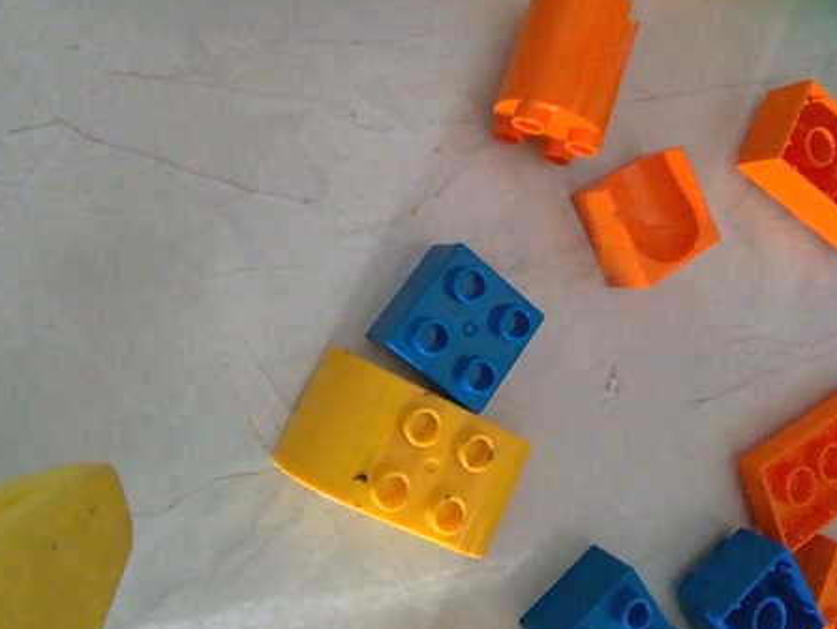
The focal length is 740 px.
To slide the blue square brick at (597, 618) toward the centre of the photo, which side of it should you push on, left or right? Right
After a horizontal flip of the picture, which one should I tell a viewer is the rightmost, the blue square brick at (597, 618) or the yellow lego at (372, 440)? The yellow lego
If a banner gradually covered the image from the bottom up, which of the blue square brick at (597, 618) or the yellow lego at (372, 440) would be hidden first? The blue square brick
